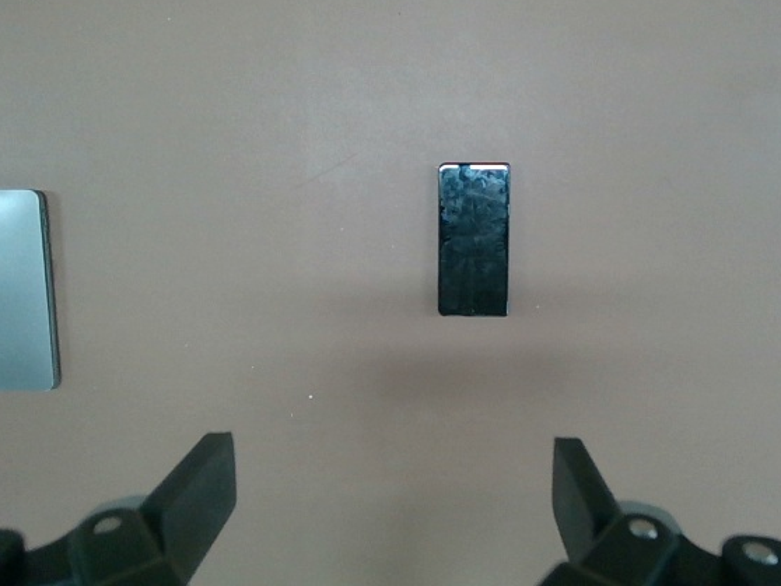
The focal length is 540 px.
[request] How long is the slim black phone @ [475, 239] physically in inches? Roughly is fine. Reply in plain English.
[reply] About 6 inches, I think.
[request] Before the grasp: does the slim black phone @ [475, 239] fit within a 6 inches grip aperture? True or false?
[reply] true
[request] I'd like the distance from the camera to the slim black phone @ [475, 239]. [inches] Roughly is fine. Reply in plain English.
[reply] I'd estimate 22 inches.
